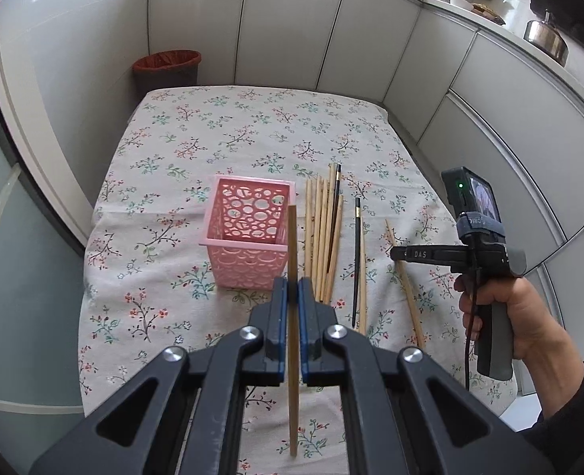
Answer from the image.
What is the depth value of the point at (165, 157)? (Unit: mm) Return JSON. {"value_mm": 344}
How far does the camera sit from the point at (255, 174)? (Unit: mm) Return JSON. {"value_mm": 360}
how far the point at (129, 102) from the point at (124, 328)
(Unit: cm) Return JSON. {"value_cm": 82.1}
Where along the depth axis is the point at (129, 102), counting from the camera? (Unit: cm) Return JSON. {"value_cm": 63.5}
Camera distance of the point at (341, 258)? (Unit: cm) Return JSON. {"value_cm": 31.4}
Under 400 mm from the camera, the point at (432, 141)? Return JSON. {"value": false}
